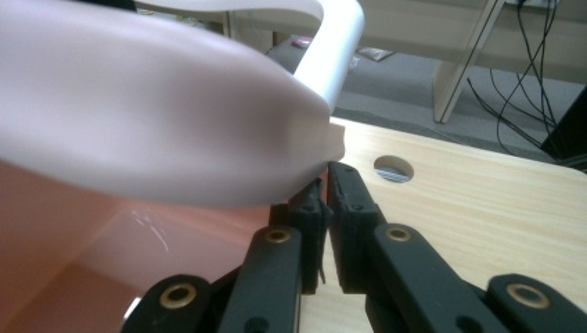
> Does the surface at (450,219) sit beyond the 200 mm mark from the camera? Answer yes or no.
Yes.
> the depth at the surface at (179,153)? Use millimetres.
Approximately 57 mm.
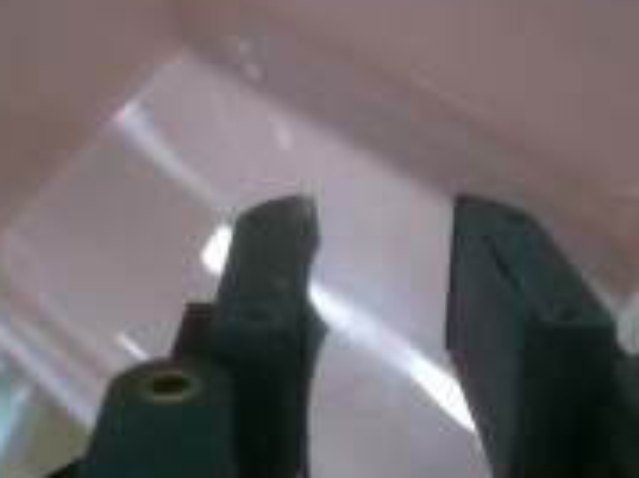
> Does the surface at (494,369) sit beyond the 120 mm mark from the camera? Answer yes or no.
No.
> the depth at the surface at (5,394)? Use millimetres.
Approximately 152 mm.
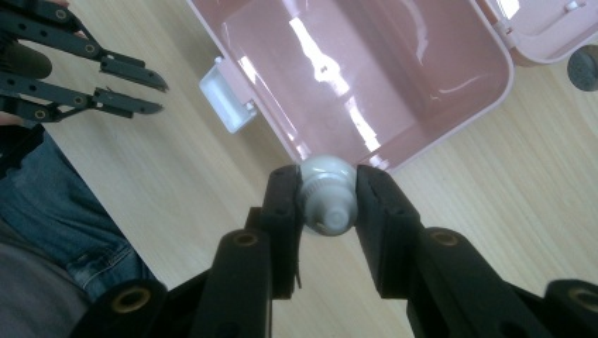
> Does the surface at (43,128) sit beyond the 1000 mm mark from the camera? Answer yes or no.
No.
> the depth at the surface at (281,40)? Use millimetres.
Approximately 320 mm.
